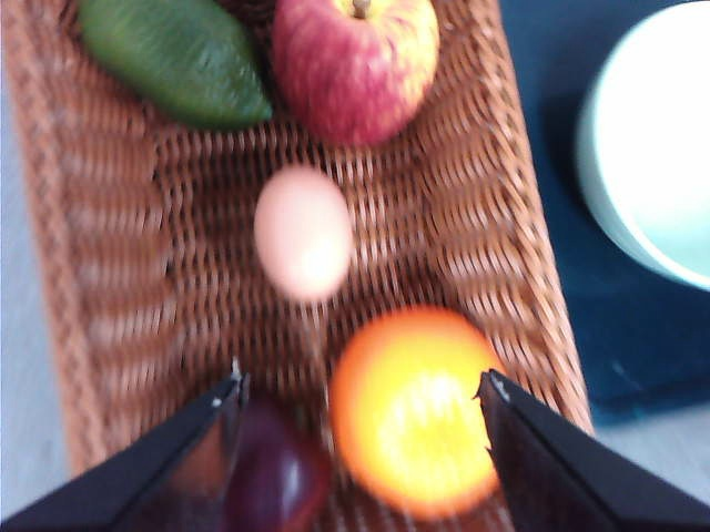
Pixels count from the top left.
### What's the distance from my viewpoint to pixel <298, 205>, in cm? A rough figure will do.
22 centimetres from the camera.

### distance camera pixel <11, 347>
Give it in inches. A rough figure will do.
That's 9 inches.

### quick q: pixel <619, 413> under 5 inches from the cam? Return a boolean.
False

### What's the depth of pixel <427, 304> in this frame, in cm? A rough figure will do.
Its depth is about 26 centimetres.

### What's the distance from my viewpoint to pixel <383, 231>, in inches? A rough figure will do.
It's roughly 10 inches from the lens.

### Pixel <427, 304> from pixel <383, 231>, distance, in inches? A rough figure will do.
2 inches

